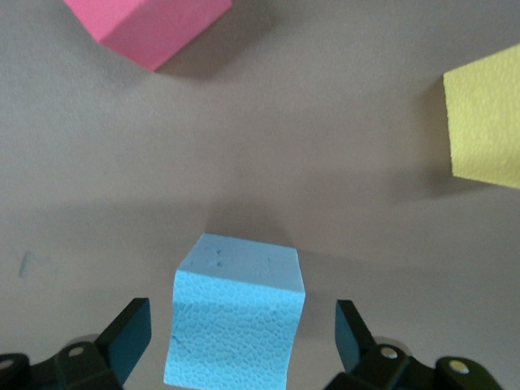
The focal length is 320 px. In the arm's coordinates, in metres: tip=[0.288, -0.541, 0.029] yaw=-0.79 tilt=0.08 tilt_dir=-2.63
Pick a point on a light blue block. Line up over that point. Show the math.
Light blue block: pixel (239, 292)
Where the gripper would land: (242, 317)
Gap right in the picture ≈ 0.002 m
Gap up in the picture ≈ 0.028 m
Picture right, in the arm's axes = (cos(yaw), sin(yaw)) = (cos(-0.79), sin(-0.79)) = (0.704, -0.710)
Picture up, in the arm's axes = (-sin(yaw), cos(yaw)) = (0.710, 0.704)
Move = gap right × picture right + gap up × picture up = 0.002 × (0.704, -0.710) + 0.028 × (0.710, 0.704) = (0.021, 0.018) m
Target = tip + move = (0.288, -0.541) + (0.021, 0.018) = (0.309, -0.523) m
Length of the move = √(0.021² + 0.018²) = 0.028 m
Lined up before moving (within 0.02 m)? 0.028 ≥ 0.02, so no
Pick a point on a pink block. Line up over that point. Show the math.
Pink block: pixel (145, 30)
Where the gripper would land: (242, 317)
Gap right in the picture ≈ -0.037 m
Gap up in the picture ≈ 0.138 m
Picture right, in the arm's axes = (cos(yaw), sin(yaw)) = (cos(-0.79), sin(-0.79)) = (0.704, -0.710)
Picture up, in the arm's axes = (-sin(yaw), cos(yaw)) = (0.710, 0.704)
Move = gap right × picture right + gap up × picture up = -0.037 × (0.704, -0.710) + 0.138 × (0.710, 0.704) = (0.072, 0.123) m
Target = tip + move = (0.288, -0.541) + (0.072, 0.123) = (0.360, -0.418) m
Length of the move = √(0.072² + 0.123²) = 0.143 m
Lined up before moving (within 0.02 m)? 0.143 ≥ 0.02, so no
